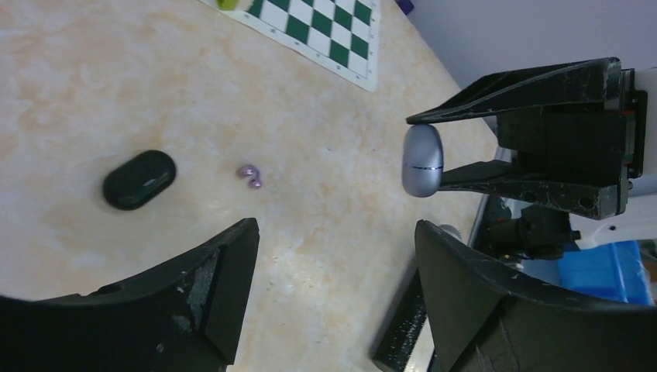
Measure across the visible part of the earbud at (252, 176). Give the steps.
Real span ≈ 2.8 cm
Edges: (243, 167), (261, 185)
Apparent span = √((261 − 243)² + (185 − 167)²) = 25 px
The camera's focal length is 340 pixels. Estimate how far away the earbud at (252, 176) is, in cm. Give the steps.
Depth = focal length × real span ÷ apparent span = 340 × 2.8 ÷ 25 = 38.1 cm
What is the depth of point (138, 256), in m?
0.302
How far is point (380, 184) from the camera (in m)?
0.502
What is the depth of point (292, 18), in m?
0.480
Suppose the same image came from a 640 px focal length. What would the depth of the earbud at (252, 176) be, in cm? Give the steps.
Depth = focal length × real span ÷ apparent span = 640 × 2.8 ÷ 25 = 71.7 cm
